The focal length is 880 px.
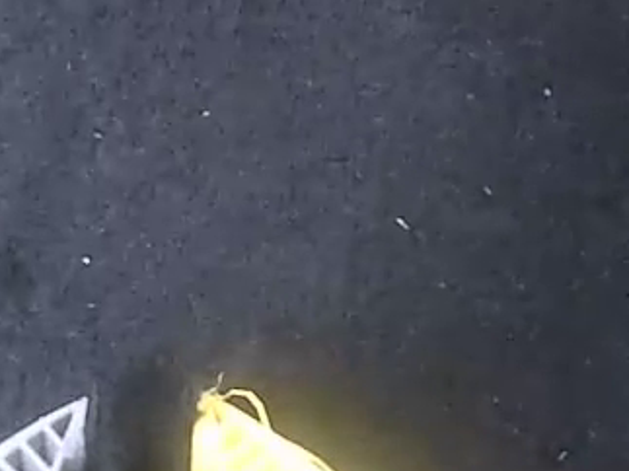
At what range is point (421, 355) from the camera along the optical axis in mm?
139

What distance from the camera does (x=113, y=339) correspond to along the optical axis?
133 millimetres

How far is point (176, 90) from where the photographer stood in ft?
0.456

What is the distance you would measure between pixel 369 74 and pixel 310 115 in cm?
1.1

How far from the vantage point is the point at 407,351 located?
0.457 feet

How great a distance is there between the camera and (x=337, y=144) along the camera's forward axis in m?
0.141

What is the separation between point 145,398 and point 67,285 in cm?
2.1

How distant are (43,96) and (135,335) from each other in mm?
40

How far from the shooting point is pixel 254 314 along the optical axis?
13.7 centimetres

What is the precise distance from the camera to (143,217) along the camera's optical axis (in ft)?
0.446

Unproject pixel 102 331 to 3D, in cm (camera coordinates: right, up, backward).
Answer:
(-3.3, -1.5, -13.3)

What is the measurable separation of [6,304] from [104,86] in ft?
0.123

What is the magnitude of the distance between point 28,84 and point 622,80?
93 mm

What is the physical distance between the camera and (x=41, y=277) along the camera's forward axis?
13.3cm

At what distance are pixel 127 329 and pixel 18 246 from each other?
0.021m

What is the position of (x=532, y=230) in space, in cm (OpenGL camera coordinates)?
(3.3, 0.1, -14.4)

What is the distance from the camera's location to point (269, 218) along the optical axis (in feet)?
0.455

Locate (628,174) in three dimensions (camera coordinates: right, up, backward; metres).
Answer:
(0.048, 0.009, -0.147)
